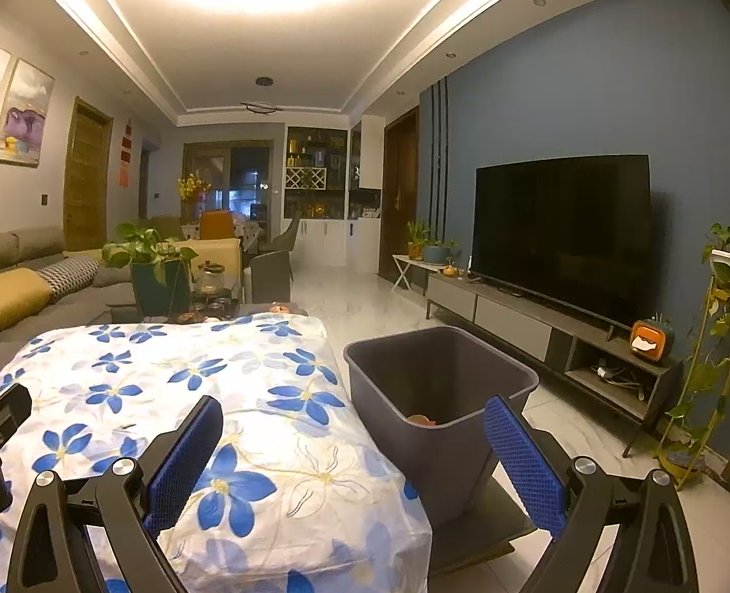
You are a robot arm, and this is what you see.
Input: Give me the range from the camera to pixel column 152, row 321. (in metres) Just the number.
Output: 0.72
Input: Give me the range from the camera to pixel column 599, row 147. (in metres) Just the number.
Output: 1.28
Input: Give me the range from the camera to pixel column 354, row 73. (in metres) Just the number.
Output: 3.16
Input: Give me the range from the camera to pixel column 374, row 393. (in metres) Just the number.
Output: 0.38
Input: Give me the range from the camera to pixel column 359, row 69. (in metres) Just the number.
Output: 3.04
